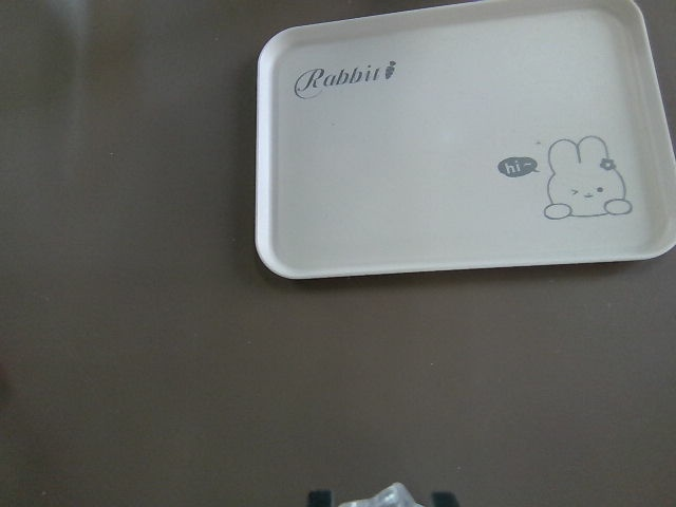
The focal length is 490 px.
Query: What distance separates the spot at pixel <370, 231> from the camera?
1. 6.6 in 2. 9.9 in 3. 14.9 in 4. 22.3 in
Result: 3
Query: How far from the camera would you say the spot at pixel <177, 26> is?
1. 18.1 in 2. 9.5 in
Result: 1
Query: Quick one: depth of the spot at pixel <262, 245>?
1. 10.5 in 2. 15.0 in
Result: 2
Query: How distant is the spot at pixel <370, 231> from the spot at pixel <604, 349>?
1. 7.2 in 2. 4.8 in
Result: 1
